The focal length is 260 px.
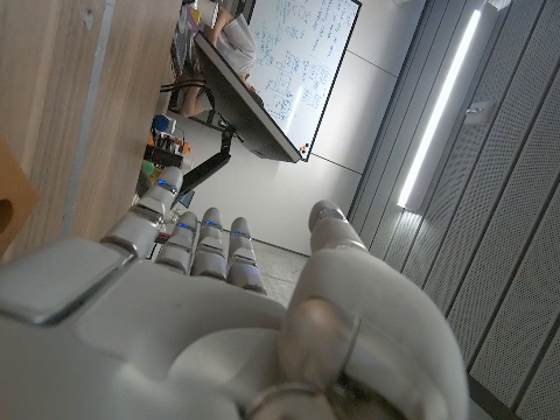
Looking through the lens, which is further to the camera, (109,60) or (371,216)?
(371,216)

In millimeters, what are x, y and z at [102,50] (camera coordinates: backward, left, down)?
(-260, 185, -152)

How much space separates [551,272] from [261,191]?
5.869ft

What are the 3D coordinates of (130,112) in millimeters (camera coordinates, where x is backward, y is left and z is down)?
(-379, 227, -135)

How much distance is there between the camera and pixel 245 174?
7.394ft

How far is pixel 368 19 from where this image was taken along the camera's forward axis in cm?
224.2

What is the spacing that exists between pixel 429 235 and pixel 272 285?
3.407 feet

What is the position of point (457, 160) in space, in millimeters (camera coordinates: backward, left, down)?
(-1663, -1082, -277)

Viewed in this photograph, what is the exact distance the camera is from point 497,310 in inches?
49.59

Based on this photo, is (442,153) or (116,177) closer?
(116,177)

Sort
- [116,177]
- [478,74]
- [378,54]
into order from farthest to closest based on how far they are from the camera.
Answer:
[378,54]
[478,74]
[116,177]

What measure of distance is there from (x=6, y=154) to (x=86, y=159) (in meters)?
0.184

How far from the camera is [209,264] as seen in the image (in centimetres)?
12.3

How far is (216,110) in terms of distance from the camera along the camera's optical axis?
0.908m

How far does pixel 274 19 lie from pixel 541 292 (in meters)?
2.110

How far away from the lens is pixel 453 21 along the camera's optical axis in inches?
79.17

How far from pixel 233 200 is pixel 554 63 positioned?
2042 millimetres

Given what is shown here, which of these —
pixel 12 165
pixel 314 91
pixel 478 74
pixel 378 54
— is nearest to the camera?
pixel 12 165

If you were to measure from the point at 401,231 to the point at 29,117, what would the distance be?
6.684ft

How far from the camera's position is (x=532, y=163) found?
1.299 m

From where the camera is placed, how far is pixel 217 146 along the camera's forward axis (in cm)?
208.7

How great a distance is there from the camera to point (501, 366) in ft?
3.883

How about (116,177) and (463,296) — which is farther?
(463,296)
